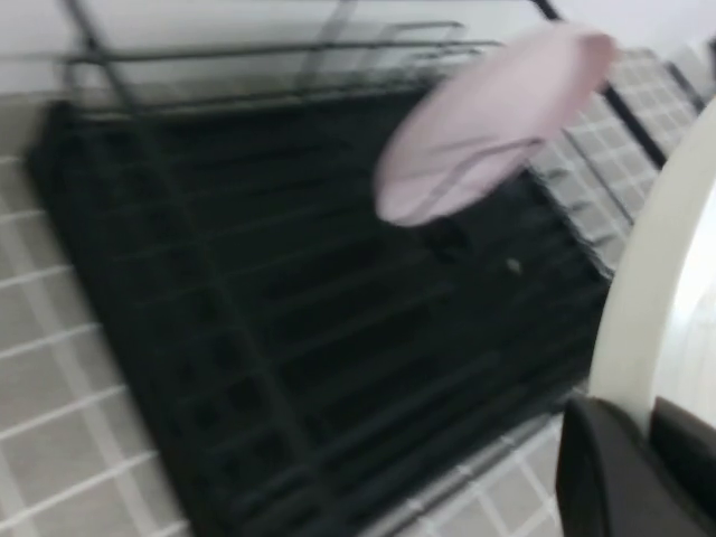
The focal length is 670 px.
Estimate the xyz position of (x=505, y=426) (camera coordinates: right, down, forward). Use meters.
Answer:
(0.103, 0.102, 0.462)

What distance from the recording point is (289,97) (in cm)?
53.9

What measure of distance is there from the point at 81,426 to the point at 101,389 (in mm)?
23

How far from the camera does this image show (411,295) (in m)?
0.489

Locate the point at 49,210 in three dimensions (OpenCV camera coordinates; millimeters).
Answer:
(-182, -40, 409)

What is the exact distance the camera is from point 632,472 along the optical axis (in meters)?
0.084

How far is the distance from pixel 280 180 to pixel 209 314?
12.6 centimetres

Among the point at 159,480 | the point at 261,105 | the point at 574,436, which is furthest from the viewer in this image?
the point at 261,105

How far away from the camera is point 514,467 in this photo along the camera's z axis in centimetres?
46.3

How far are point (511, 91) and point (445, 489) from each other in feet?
0.816

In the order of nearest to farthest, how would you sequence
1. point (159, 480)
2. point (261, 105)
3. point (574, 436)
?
point (574, 436) → point (159, 480) → point (261, 105)

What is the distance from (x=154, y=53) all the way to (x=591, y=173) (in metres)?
0.469

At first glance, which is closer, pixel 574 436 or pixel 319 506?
pixel 574 436

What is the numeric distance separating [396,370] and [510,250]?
18.8 cm

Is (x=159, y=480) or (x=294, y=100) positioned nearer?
(x=159, y=480)

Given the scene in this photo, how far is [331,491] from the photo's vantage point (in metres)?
0.377

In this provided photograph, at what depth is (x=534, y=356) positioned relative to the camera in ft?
1.680

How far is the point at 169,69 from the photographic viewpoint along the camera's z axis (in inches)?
18.70

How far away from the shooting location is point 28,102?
1.452 feet

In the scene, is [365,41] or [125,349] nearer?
[125,349]

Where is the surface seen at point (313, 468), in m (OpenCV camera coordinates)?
(-0.022, 0.107, 0.380)

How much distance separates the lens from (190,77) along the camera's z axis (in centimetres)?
49.2
